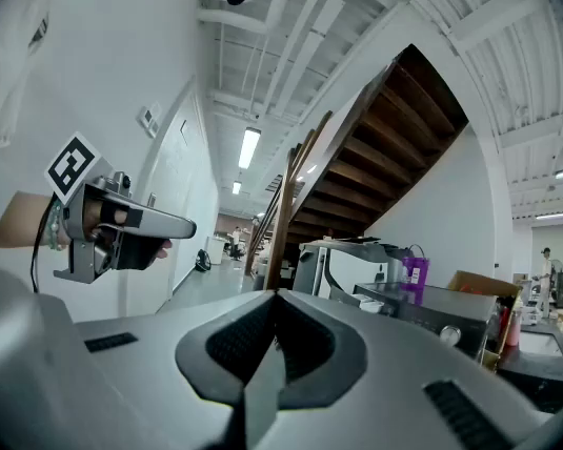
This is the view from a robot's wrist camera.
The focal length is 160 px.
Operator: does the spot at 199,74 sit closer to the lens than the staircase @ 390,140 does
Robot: Yes.
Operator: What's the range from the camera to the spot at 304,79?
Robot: Close to 122.4 centimeters.
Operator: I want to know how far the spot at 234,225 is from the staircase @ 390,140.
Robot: Roughly 378.0 centimeters.
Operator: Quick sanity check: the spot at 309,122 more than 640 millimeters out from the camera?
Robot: Yes.
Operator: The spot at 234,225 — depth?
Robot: 409.3 centimeters or so.
